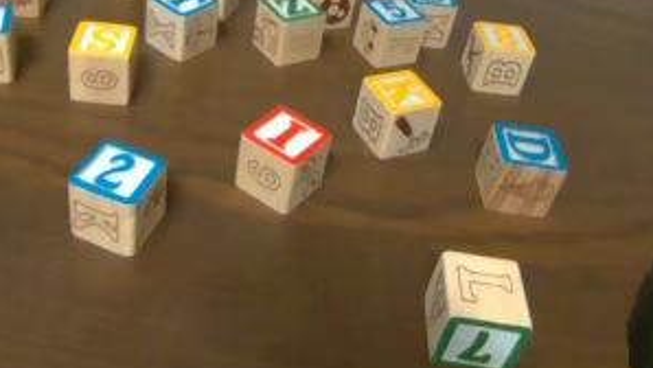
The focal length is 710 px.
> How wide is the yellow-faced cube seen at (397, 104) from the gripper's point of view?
About 4.1 centimeters, judging by the image.
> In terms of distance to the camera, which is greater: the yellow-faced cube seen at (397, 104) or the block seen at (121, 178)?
The farther one is the yellow-faced cube.
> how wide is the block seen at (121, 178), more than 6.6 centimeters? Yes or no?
no
